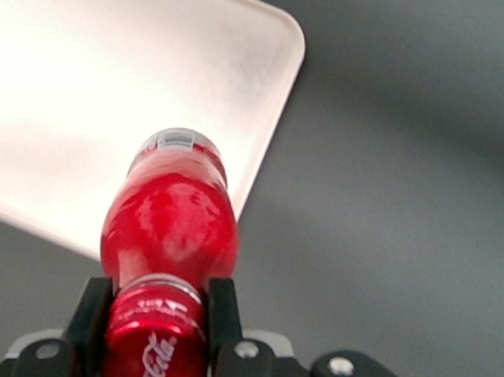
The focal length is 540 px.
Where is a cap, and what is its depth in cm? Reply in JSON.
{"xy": [156, 346], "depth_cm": 11.4}
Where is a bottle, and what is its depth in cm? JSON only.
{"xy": [169, 231], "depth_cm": 15.4}
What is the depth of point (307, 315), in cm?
48.7
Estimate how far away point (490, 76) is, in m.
0.489
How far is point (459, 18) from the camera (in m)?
0.488
